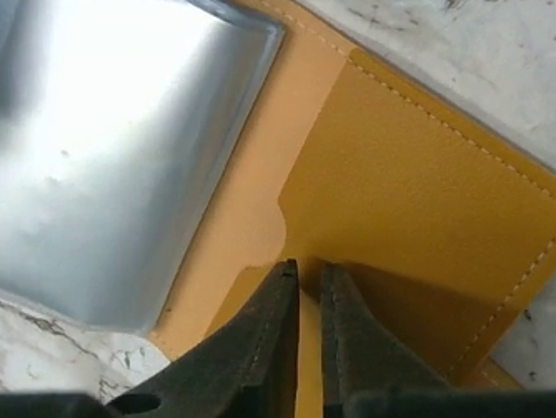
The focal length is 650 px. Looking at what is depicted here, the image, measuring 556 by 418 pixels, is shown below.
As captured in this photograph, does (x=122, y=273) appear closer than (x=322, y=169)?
No

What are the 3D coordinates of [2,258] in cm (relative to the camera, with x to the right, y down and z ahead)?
(-6.8, 1.2, 16.9)

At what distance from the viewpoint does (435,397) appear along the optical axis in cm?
3.3

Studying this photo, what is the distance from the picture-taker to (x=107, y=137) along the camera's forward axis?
15.2cm

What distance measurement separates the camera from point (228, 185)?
0.159 m

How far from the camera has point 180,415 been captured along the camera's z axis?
71mm

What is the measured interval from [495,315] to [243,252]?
0.204ft

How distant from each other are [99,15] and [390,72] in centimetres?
6.5

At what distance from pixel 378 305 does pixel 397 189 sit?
2.7 centimetres

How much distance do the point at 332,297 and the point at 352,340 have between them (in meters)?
0.025

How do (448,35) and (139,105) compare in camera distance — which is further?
(139,105)

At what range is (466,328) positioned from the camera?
13.6 cm

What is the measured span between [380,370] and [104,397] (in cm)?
14.9

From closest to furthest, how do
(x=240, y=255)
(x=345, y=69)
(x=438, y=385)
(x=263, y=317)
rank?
(x=438, y=385) → (x=263, y=317) → (x=345, y=69) → (x=240, y=255)

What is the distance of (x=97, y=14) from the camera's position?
0.145 meters

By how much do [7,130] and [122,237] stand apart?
3.7 centimetres

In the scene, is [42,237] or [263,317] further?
[42,237]

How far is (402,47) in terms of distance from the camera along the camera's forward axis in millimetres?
132

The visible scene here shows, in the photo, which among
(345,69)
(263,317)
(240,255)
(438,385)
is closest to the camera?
(438,385)

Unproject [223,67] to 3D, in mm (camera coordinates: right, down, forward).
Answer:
(-11, -30, 141)

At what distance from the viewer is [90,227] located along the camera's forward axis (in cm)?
16.1

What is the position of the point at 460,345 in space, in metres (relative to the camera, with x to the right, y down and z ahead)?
(0.039, 0.029, 0.138)

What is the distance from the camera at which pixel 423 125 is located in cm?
13.1
